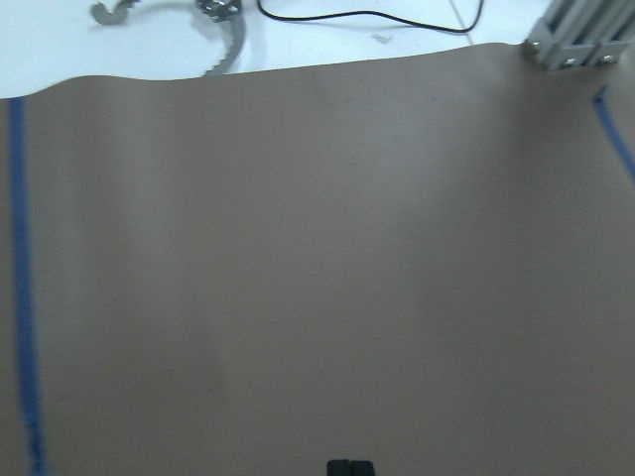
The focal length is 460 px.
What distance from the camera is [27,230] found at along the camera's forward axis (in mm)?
265

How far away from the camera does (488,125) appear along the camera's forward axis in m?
0.326

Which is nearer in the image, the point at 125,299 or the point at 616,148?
the point at 125,299

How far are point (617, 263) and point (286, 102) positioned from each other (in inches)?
9.44

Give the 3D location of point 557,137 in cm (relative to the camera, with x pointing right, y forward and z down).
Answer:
(17.0, 32.7, -7.3)

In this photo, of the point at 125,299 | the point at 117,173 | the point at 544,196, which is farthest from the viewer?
the point at 544,196

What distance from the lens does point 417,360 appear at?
256 mm

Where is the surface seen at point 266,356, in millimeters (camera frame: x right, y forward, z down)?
(-28, 250, 63)

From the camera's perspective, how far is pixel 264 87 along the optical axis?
32.1 cm

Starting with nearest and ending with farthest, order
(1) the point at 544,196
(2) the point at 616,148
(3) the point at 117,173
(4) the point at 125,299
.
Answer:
1. (4) the point at 125,299
2. (3) the point at 117,173
3. (1) the point at 544,196
4. (2) the point at 616,148

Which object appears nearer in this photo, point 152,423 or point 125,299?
point 152,423

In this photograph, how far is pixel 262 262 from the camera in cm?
27.1

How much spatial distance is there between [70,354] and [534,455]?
248 millimetres

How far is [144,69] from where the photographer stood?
441 millimetres

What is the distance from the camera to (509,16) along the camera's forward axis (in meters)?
0.515

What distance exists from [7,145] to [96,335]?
0.139m

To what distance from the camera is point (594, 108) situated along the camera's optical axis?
13.43 inches

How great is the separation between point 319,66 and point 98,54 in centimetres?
24.6

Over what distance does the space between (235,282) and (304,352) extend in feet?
0.183

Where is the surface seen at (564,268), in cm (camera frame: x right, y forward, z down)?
(15.3, 28.7, 1.7)

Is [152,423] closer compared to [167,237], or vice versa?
[152,423]

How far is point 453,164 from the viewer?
31.0cm

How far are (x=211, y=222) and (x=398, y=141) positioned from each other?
0.136 meters
